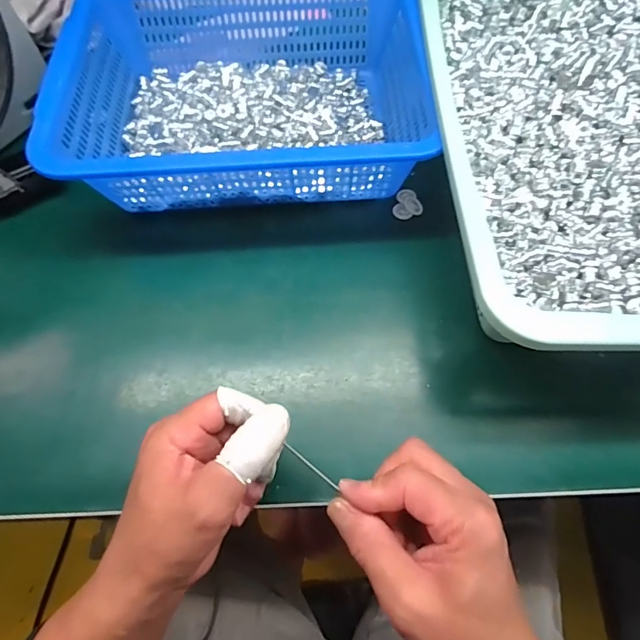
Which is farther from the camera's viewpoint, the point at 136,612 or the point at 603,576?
the point at 603,576

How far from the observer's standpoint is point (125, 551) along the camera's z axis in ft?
0.81

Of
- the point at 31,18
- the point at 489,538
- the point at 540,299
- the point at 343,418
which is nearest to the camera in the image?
the point at 489,538

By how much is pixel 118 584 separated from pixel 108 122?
1.330 ft

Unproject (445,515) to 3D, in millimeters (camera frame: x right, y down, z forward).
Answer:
(66, 101, 238)

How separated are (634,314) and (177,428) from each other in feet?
0.97

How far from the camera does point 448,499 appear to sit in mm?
243

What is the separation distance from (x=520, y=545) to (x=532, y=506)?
44mm

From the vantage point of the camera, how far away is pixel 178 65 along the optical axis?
1.667 feet

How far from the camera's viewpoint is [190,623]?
48.8 centimetres

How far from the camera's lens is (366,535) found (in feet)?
0.86

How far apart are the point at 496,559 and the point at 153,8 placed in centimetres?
58.4

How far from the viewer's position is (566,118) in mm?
382

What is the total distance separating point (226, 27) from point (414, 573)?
21.67 inches

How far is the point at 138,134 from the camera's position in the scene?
45.8 cm

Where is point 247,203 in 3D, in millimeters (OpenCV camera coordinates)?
(-72, -118, 434)

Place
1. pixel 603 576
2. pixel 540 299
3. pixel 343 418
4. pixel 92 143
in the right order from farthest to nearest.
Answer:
pixel 603 576, pixel 92 143, pixel 343 418, pixel 540 299

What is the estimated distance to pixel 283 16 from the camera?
0.48 m

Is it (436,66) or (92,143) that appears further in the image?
(92,143)

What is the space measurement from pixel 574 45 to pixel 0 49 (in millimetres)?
575

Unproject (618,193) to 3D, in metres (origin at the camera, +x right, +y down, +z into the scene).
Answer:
(0.239, -0.102, 0.335)

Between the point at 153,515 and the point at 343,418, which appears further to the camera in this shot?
the point at 343,418

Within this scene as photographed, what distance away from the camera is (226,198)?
0.42 m
